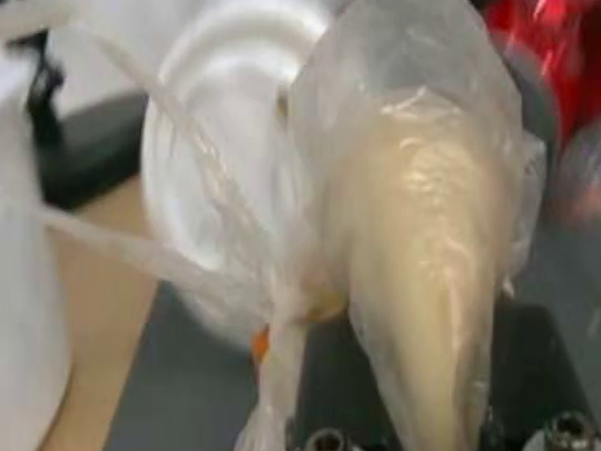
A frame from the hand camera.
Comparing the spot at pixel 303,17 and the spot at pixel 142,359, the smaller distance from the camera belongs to the spot at pixel 303,17.
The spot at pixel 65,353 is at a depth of 25 cm.
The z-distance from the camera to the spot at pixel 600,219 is 22 cm.
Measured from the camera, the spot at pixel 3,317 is 21 cm away.
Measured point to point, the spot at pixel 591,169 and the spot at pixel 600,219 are 2 cm apart.
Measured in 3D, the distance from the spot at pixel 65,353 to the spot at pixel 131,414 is 4 cm.
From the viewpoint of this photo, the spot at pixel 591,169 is 23 cm away.
